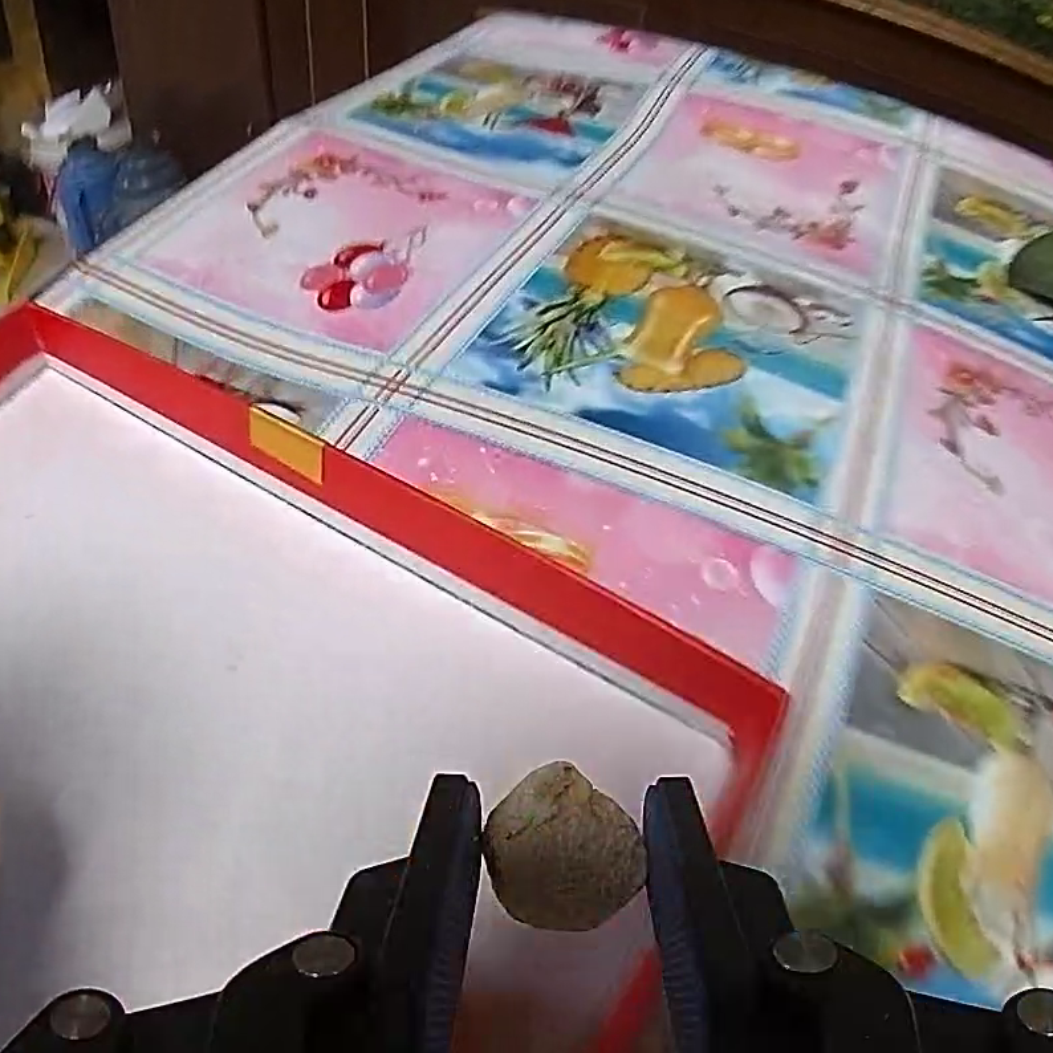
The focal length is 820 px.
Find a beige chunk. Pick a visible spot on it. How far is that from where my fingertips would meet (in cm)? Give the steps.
Where the fingertips would meet: pixel (561, 811), depth ≈ 12.9 cm
Beige chunk: pixel (560, 846), depth ≈ 11.4 cm
Ahead = object depth − fingertip depth = 11.4 − 12.9 = -1.5 cm
Right of the fingertips ≈ 0.0 cm
Down from the fingertips ≈ 0.1 cm
Distance = √(ahead² + right² + down²) = √((-1.5)² + 0.0² + 0.1²) = 1.5 cm
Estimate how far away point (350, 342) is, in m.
0.26
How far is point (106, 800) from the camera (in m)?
0.16
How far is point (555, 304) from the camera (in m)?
0.28
